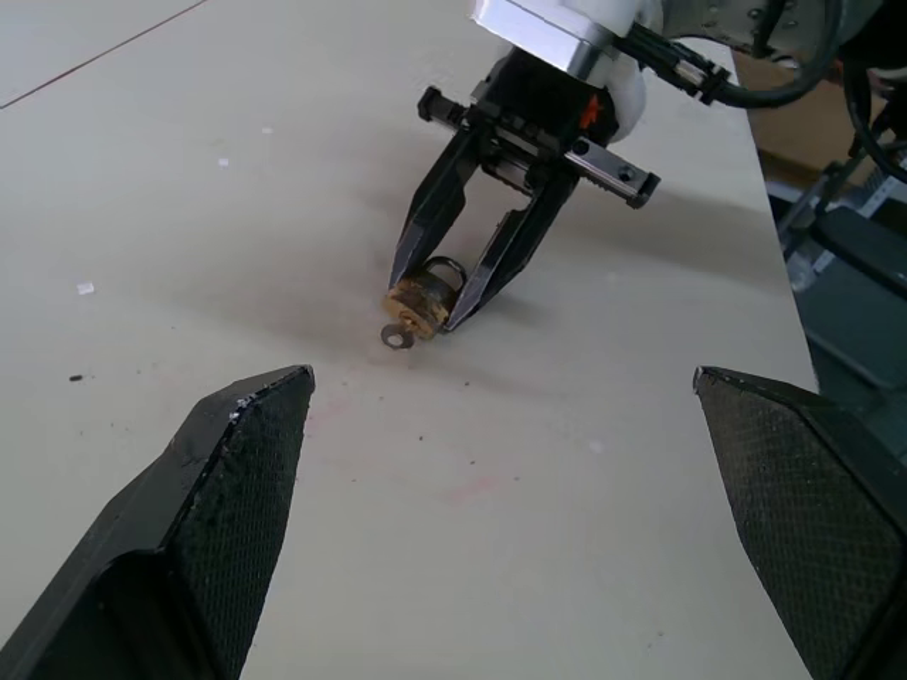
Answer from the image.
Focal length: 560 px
How wide is the brass padlock, for grasping purposes, in mm? Answer in JSON. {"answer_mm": 24}
